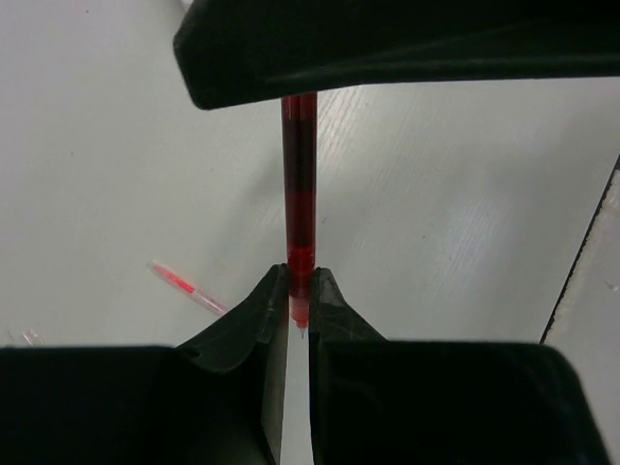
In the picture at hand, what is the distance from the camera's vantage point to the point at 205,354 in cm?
7.5

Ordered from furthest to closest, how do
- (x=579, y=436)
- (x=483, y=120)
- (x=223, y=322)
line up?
(x=483, y=120) → (x=223, y=322) → (x=579, y=436)

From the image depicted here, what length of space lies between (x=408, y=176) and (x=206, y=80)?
38.3cm

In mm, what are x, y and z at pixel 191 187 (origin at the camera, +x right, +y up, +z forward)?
(-116, 44, 407)

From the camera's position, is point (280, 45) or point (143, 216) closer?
point (280, 45)

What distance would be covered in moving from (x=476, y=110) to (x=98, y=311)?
0.43 meters

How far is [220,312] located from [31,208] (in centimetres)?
20.5

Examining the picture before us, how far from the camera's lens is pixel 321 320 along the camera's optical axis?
0.09 m

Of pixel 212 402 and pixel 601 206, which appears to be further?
pixel 601 206

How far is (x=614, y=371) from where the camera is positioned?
16.85 inches

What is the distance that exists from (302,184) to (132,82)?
14.20 inches

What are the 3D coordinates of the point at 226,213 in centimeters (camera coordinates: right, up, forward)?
(-8.2, 1.8, 40.9)

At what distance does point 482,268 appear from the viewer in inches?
16.86

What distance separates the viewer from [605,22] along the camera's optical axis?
2.44 inches

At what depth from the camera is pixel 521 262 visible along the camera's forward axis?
1.417 ft

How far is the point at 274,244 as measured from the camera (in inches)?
16.20

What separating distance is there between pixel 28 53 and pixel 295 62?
457 millimetres

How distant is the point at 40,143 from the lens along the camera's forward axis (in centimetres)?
39.7

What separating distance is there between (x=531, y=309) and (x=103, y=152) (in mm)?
462

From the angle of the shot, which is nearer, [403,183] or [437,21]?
[437,21]

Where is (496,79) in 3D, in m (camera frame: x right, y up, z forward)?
(0.030, 0.024, 0.065)

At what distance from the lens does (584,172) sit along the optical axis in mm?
443

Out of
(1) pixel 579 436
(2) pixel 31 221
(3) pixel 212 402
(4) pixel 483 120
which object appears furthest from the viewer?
(4) pixel 483 120
